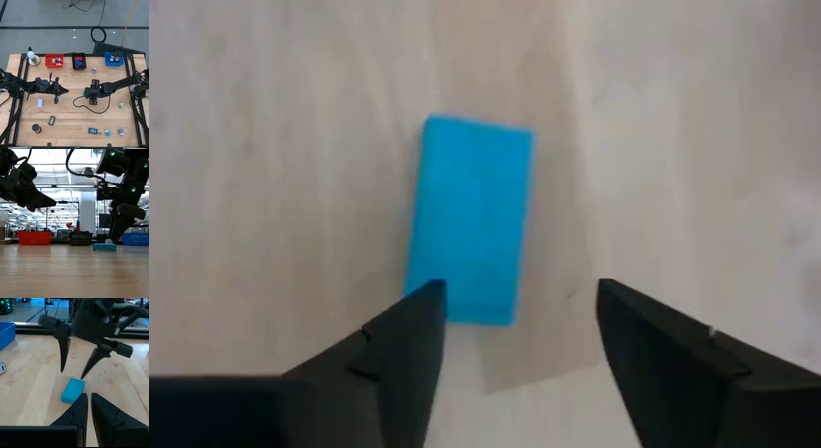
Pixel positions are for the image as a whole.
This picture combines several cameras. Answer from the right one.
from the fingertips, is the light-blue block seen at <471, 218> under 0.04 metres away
yep
